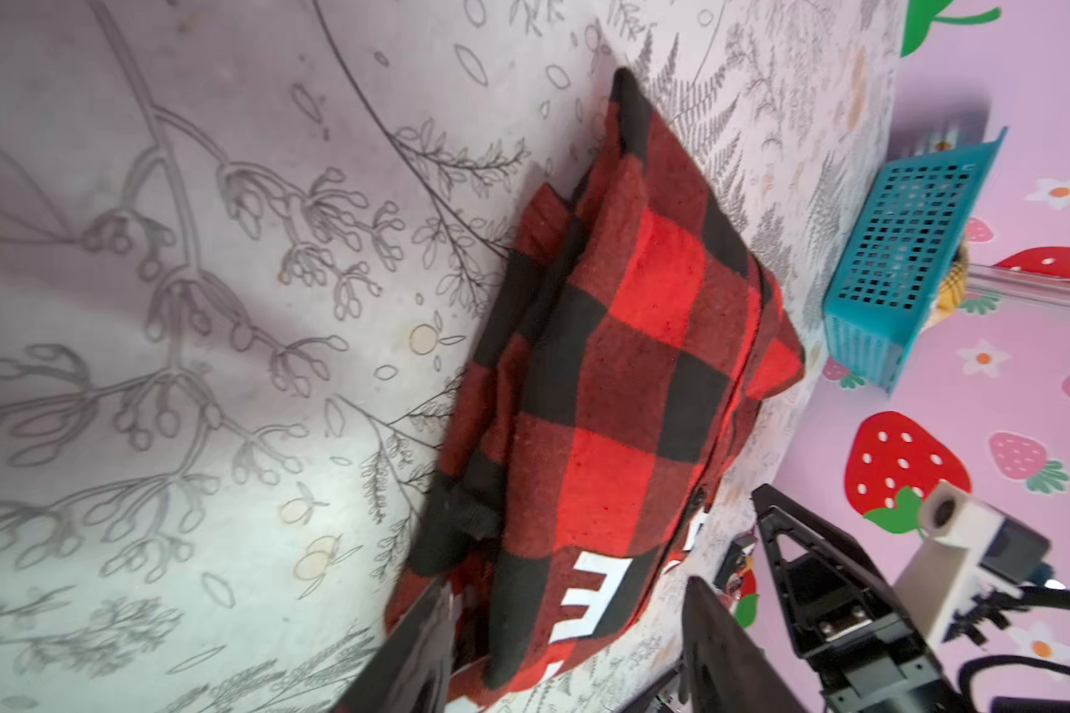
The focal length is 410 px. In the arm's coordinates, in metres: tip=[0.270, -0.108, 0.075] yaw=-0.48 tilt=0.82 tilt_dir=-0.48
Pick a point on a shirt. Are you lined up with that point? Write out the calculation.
Shirt: pixel (623, 369)
Spot straight below the gripper: (418, 452)
Error right in the picture ≈ 0.058 m
Error up in the picture ≈ 0.019 m
Picture right, in the arm's axes = (cos(yaw), sin(yaw)) = (cos(-0.48), sin(-0.48)) = (0.887, -0.462)
Picture up, in the arm's axes = (-sin(yaw), cos(yaw)) = (0.462, 0.887)
Move = error right × picture right + error up × picture up = 0.058 × (0.887, -0.462) + 0.019 × (0.462, 0.887) = (0.060, -0.010) m
Goal = tip + move = (0.270, -0.108) + (0.060, -0.010) = (0.330, -0.118) m
Length of the move = √(0.060² + (-0.010)²) = 0.061 m
Lined up (within 0.02 m)? 0.061 ≥ 0.02, so no
